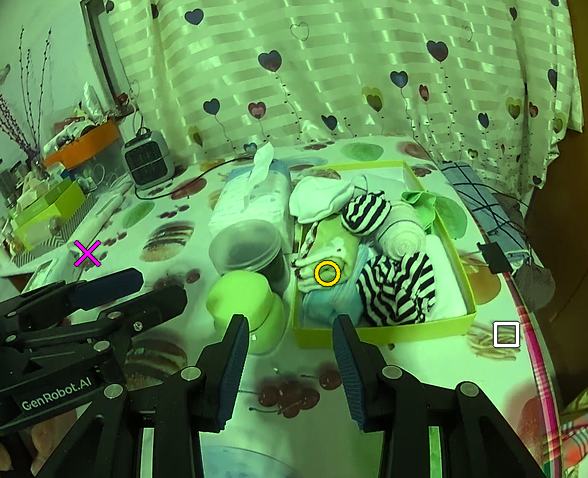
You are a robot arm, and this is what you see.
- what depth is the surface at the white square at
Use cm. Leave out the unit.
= 17.0
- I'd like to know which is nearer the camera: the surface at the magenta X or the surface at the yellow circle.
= surface at the yellow circle
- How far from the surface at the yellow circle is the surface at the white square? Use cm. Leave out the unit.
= 17.7
